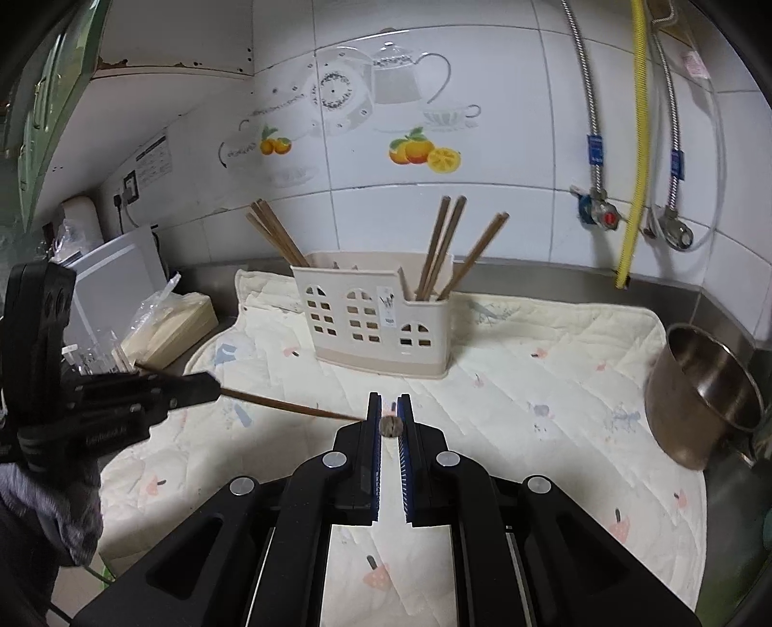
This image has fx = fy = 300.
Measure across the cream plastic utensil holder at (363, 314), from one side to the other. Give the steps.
Actual size ≈ 15.4 cm
Edges: (370, 371), (371, 252)
Apparent size = √((371 - 370)² + (371 - 252)²) = 119 px
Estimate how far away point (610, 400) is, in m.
0.28
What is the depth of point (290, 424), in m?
0.32
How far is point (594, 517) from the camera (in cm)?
17.2
